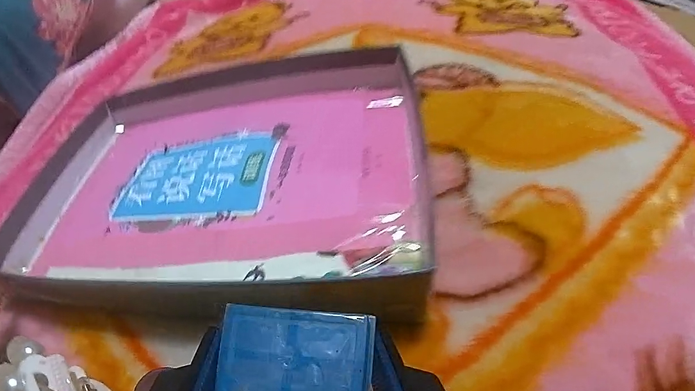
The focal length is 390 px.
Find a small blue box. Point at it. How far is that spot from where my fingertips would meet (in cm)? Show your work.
Where the fingertips would meet: pixel (299, 349), depth ≈ 12.9 cm
Small blue box: pixel (294, 362), depth ≈ 10.0 cm
Forward = object depth − fingertip depth = 10.0 − 12.9 = -2.9 cm
Right of the fingertips ≈ -0.2 cm
Down from the fingertips ≈ -0.4 cm
Distance = √(forward² + right² + down²) = √((-2.9)² + (-0.2)² + (-0.4)²) = 2.9 cm
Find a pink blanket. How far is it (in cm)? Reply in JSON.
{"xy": [626, 226], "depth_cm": 17.2}
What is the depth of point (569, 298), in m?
0.159
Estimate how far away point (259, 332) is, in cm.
10.5
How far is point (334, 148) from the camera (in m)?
0.268
